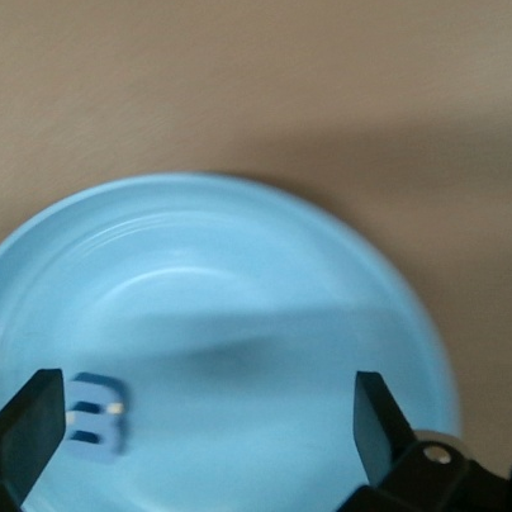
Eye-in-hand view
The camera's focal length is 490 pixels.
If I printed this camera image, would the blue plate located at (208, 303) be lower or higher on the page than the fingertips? higher
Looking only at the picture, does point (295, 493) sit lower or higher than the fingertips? lower
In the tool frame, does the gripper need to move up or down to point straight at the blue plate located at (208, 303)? up
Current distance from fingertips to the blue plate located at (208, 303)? approx. 0.046m
